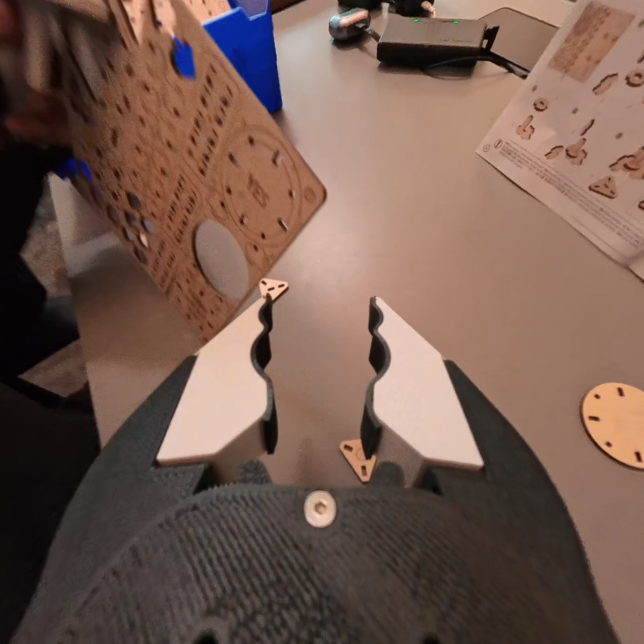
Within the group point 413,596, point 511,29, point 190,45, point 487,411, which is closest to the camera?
point 413,596

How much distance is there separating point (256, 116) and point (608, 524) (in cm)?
29.4

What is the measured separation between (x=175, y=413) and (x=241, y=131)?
11.9 centimetres

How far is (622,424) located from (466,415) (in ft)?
0.66

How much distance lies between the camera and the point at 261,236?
14.0 centimetres

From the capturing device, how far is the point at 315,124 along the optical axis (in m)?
0.35

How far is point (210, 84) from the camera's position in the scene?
0.12 meters

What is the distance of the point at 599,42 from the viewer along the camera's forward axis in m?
0.20

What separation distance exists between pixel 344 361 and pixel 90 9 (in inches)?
9.49

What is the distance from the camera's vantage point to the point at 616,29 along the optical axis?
0.20 m

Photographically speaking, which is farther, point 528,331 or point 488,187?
point 488,187

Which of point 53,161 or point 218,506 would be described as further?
point 53,161

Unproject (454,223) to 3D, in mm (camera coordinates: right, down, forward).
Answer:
(129, -96, 263)

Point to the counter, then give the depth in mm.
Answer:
[418, 244], 258 mm

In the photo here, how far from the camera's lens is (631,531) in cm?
16.1

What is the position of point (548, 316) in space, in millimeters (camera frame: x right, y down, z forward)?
(182, -4, 217)

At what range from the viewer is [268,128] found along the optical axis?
11.2 centimetres

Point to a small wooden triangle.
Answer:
[274, 288]

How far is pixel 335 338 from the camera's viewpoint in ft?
0.76
